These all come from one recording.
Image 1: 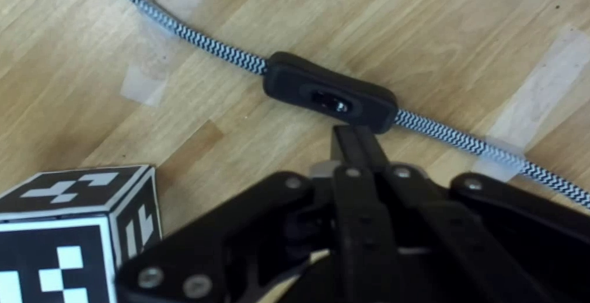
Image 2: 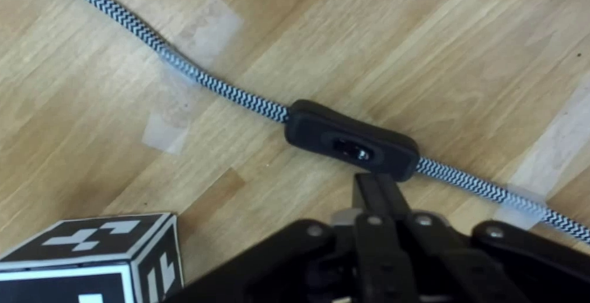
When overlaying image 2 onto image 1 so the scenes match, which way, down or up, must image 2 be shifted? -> up
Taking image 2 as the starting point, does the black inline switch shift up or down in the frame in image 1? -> up
